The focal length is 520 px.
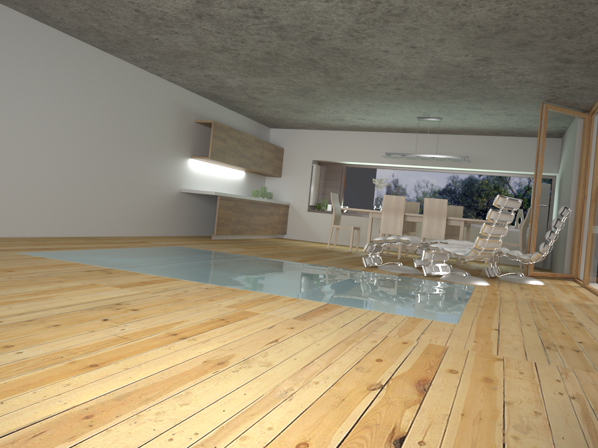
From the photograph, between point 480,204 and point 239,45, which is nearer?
point 239,45

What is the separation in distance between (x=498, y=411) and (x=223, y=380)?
0.89m

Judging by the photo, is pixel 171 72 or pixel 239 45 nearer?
pixel 239 45

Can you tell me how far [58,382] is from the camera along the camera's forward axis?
1541 mm

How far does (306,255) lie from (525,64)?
12.0 feet

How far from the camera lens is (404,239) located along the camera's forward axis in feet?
19.8

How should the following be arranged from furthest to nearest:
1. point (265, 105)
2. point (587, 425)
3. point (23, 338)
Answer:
point (265, 105)
point (23, 338)
point (587, 425)

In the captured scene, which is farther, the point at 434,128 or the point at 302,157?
the point at 302,157

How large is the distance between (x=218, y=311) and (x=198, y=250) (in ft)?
12.0

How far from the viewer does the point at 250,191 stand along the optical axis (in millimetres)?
11101

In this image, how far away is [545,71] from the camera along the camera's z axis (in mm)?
5856

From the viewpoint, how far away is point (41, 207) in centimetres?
610

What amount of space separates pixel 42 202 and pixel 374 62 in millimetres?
4260

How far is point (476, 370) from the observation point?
2132 mm

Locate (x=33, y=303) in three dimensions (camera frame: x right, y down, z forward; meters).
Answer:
(-1.31, 0.47, 2.56)

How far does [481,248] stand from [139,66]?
17.2ft

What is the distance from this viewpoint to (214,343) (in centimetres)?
215

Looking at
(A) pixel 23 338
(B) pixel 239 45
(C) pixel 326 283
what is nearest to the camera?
(A) pixel 23 338

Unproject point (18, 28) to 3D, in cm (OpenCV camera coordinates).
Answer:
(-304, -195, 561)

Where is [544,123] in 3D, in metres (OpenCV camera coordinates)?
(3.37, -1.17, 7.11)

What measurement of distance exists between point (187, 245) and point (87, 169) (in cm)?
161

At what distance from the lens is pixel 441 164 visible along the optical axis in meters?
10.4

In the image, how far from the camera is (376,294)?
13.4 ft
